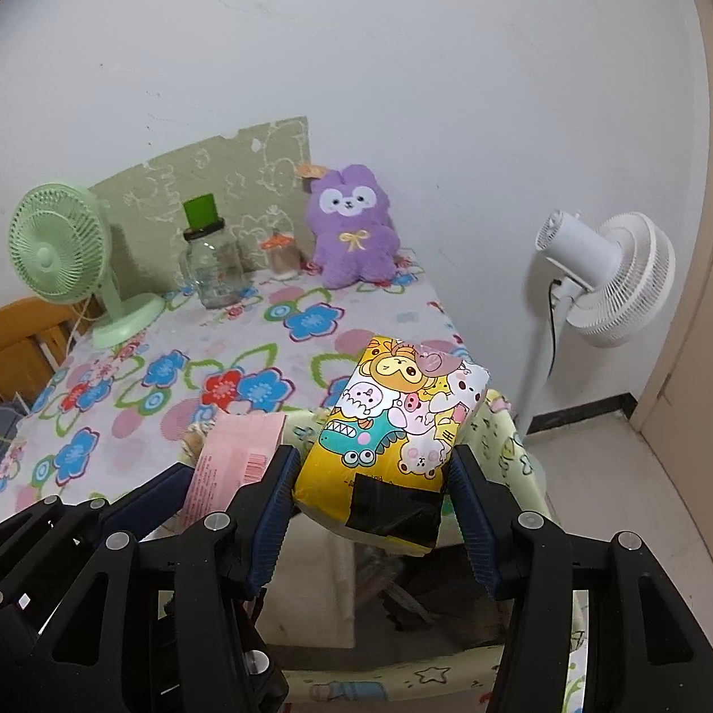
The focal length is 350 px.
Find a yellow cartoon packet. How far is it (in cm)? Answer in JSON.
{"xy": [370, 481], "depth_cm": 10.5}
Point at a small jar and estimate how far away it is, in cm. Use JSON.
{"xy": [283, 254], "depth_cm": 55.8}
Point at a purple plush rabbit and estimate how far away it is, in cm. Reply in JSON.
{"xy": [358, 244], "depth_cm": 50.8}
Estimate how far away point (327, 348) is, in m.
0.416
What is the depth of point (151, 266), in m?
0.606
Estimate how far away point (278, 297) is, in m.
0.539
